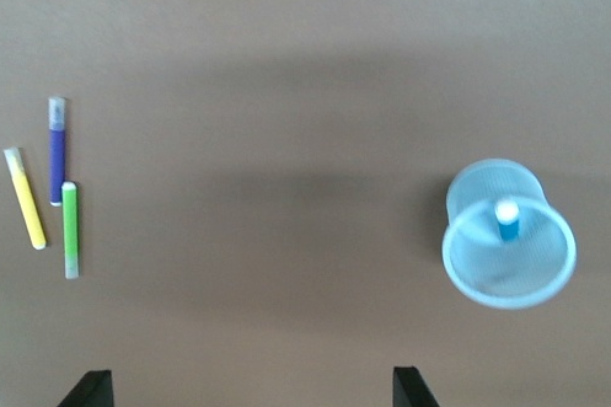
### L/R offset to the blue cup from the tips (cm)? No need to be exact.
right by 21

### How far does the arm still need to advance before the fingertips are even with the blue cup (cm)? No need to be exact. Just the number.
26

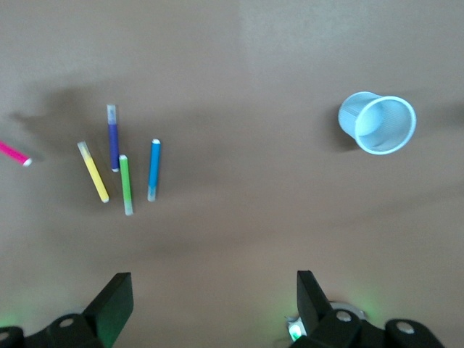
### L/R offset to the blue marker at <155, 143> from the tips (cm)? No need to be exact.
left by 14

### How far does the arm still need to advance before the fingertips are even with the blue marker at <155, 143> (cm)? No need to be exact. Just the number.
39

